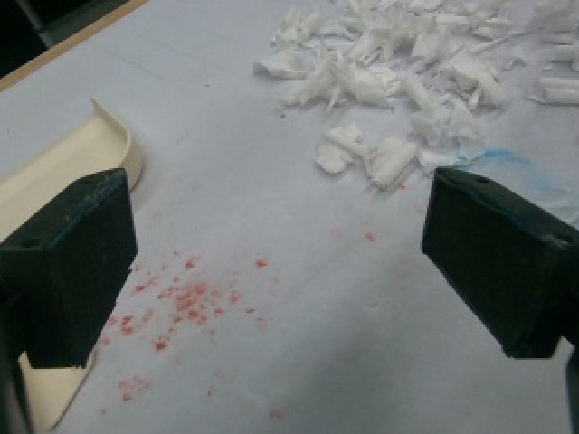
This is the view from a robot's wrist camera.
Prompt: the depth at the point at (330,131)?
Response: The point at (330,131) sits about 19.5 cm away.

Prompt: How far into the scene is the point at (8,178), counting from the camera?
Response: 23.8 cm from the camera.

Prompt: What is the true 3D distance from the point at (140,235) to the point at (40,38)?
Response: Close to 158.3 cm.

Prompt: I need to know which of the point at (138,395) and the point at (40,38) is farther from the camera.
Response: The point at (40,38) is the more distant one.

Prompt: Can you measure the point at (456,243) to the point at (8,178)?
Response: Looks like 26.4 cm.

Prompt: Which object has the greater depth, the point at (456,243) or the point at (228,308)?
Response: The point at (228,308), I'd say.

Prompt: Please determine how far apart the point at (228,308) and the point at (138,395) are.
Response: They're about 4.5 cm apart.

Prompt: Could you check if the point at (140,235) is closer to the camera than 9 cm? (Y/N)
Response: N

